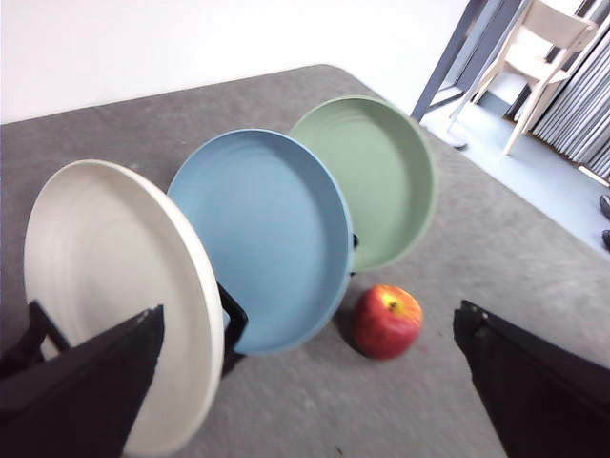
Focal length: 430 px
I need the approach-axis distance from the fingertips to the blue plate at x=265, y=209. Answer in centimeters.
27.1cm more.
Quick check: the apple at x=388, y=315 or the green plate at x=374, y=150, which is closer to the claw?
closer: the apple
Whether the blue plate at x=265, y=209 is to the gripper's right.
no
